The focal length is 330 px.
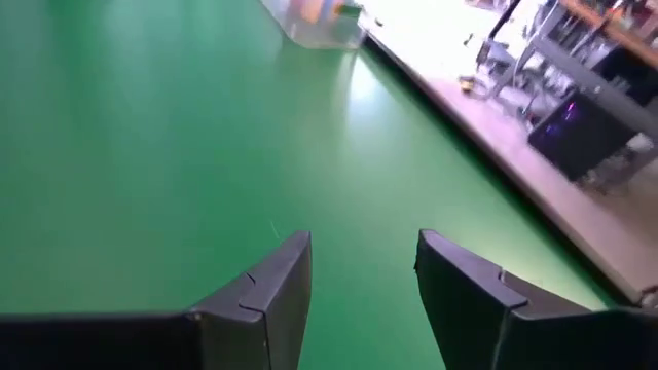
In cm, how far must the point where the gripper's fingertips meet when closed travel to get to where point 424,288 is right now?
2.3

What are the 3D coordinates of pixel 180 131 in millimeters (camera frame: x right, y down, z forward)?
(-132, -47, 283)

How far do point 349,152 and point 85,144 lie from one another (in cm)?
22.5

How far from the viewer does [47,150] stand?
0.228 m

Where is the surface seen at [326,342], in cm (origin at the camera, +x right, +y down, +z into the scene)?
(-0.5, 10.2, 21.5)

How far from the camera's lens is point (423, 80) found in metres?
0.480

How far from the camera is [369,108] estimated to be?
42.0cm

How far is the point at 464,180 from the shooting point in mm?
395

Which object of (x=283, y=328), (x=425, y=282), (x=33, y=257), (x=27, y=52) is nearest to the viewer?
(x=283, y=328)

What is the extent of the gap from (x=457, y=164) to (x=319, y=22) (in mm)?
257

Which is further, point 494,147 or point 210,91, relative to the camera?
point 494,147

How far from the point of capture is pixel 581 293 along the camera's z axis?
1.122 ft

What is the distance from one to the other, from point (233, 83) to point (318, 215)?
6.95 inches

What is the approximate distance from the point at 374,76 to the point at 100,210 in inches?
14.97

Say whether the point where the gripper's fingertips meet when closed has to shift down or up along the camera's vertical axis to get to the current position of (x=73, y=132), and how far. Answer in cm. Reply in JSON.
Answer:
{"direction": "up", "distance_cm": 5.8}

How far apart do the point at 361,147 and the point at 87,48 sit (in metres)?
0.277

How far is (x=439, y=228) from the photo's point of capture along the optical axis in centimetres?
32.5

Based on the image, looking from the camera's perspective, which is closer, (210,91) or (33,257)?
(33,257)

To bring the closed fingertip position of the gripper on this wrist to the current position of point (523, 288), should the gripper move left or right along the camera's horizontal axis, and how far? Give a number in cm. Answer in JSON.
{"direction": "right", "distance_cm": 2.7}

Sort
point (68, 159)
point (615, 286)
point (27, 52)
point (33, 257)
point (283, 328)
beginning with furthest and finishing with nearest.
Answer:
1. point (615, 286)
2. point (27, 52)
3. point (68, 159)
4. point (33, 257)
5. point (283, 328)

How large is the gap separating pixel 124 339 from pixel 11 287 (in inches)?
8.10

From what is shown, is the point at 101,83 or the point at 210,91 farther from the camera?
the point at 210,91

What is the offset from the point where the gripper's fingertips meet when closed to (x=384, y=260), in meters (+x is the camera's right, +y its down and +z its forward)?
(0.030, 0.043, 0.166)

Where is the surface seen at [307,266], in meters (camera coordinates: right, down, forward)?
(-0.008, 0.023, 0.094)

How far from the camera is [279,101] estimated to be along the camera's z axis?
14.19 inches

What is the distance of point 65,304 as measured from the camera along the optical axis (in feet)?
0.581

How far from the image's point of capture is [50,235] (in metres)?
0.195
